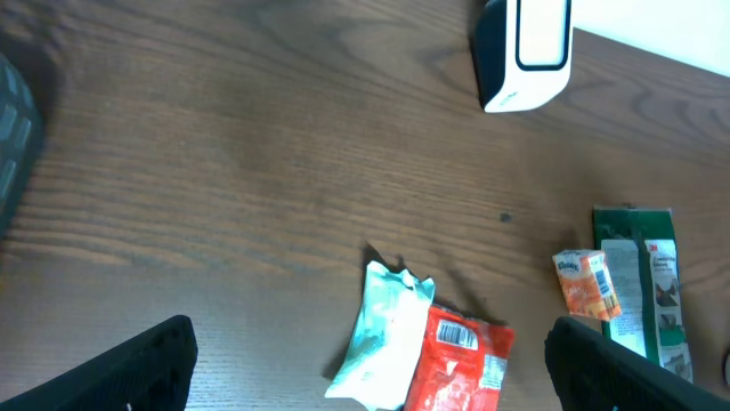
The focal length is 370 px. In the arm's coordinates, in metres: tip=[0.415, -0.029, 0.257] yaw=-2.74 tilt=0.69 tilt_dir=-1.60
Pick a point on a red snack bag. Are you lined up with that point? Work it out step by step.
Red snack bag: at (464, 353)
Going straight down, the gripper lands at: (271, 284)
Offset right in the picture ≈ 0.184 m
Offset up in the picture ≈ -0.065 m
Picture right, in the arm's axes = (cos(yaw), sin(yaw)) = (cos(-2.74), sin(-2.74)) = (-0.920, -0.391)
Picture up, in the arm's axes = (-sin(yaw), cos(yaw)) = (0.391, -0.920)
Move = offset right × picture right + offset up × picture up = 0.184 × (-0.920, -0.391) + (-0.065) × (0.391, -0.920) = (-0.195, -0.012) m
Target = tip + move = (0.415, -0.029) + (-0.195, -0.012) = (0.220, -0.041) m
Length of the move = √((-0.195)² + (-0.012)²) = 0.195 m
Lined up (within 0.02 m)? 0.195 ≥ 0.02, so no
